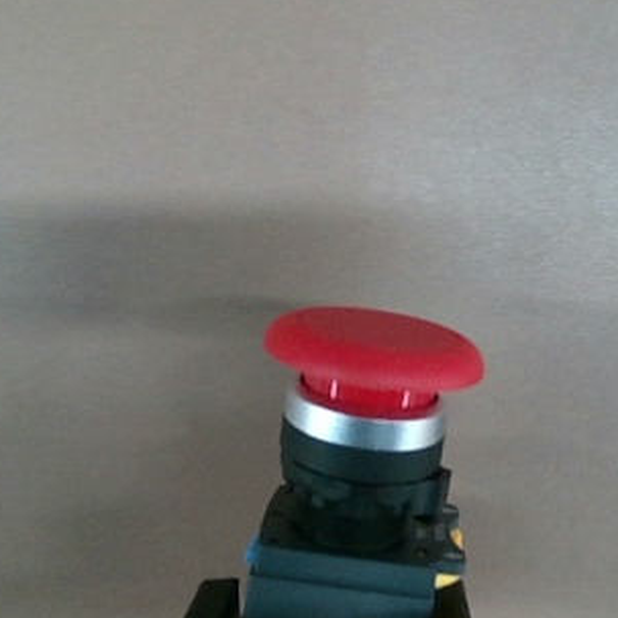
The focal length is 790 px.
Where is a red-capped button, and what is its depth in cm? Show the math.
Location: (374, 362)
Opposite edges: (272, 353), (481, 372)
Span in pixels = sqrt((481 - 272)**2 + (372 - 353)**2) = 210 px
Actual span ~ 3.5 cm
Distance from the camera = focal length * actual span / span in pixels = 790 * 3.5 / 210 = 13.2 cm
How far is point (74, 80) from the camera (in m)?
0.200
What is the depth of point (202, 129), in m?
0.201
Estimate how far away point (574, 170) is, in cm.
20.1
